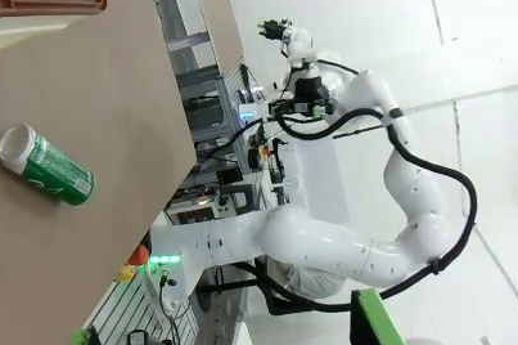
Input: I'm curious how wide the green can @ (x=27, y=153) is.
a) 0.026 meters b) 0.049 meters
Output: b
